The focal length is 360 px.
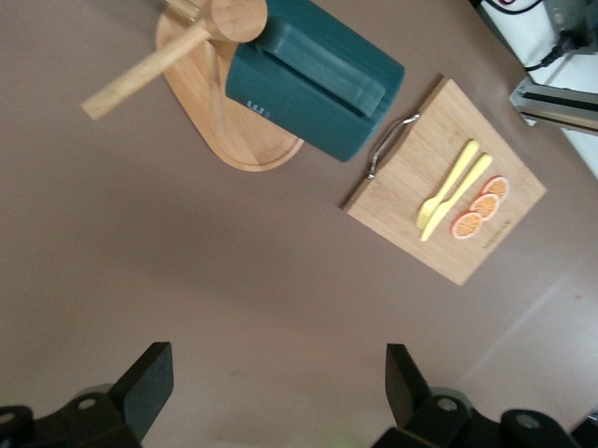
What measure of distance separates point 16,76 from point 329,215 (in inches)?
16.21

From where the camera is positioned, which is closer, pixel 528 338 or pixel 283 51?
pixel 283 51

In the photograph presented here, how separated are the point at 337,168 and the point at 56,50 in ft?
1.176

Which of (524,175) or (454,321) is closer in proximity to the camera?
(524,175)

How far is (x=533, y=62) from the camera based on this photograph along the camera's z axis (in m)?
0.560

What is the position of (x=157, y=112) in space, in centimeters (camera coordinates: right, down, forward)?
(-17.1, -13.7, 42.5)

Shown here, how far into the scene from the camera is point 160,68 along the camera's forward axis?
189mm

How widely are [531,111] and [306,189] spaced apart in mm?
367

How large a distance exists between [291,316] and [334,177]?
26.0 cm

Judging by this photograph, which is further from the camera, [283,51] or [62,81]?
[62,81]

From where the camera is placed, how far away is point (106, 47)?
0.381m

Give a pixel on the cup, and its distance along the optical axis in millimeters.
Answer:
(313, 79), 195 millimeters

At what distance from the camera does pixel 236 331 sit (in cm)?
61.4

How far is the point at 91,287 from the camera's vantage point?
498 millimetres

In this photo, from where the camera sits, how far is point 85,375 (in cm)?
56.2

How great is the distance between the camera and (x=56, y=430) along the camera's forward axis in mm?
99

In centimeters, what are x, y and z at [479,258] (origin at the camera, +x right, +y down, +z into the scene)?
(34.5, 5.8, 70.0)

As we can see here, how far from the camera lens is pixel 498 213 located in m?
0.657
